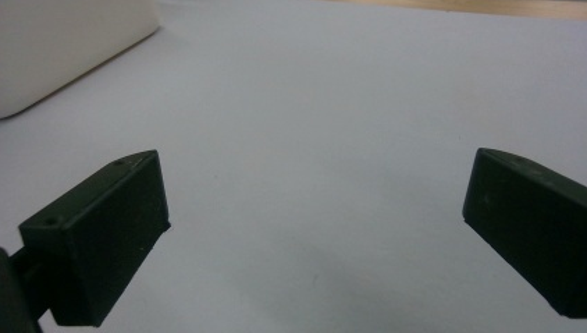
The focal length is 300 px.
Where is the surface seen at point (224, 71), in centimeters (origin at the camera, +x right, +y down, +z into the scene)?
(-7.3, -10.0, 32.0)

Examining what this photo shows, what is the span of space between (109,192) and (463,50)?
31.0 centimetres

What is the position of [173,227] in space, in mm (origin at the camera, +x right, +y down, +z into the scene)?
(-77, 39, 192)

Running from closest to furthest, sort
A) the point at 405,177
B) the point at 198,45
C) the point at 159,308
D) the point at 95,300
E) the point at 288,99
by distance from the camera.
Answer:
the point at 95,300 < the point at 159,308 < the point at 405,177 < the point at 288,99 < the point at 198,45

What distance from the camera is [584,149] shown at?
18.3 centimetres

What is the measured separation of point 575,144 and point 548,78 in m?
0.07

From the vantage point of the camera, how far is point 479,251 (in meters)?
0.15

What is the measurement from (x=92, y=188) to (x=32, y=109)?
360mm

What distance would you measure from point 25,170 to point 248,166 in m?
0.20

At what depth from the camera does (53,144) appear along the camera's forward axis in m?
0.28

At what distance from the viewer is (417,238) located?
162mm

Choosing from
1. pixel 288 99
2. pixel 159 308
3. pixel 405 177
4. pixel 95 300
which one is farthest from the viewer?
pixel 288 99

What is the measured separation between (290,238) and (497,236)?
0.11m

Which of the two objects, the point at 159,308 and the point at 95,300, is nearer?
the point at 95,300

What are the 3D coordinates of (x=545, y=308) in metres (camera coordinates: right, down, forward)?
(0.111, 0.062, 0.132)

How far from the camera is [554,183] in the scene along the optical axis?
67mm

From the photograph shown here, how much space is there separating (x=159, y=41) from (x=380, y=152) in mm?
356

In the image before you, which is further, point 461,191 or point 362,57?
point 362,57

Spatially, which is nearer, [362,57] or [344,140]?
[344,140]

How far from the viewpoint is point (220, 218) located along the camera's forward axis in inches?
7.54

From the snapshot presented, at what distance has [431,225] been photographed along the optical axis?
0.545ft

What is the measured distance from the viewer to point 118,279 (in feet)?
0.22

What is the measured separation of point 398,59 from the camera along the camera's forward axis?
0.28m
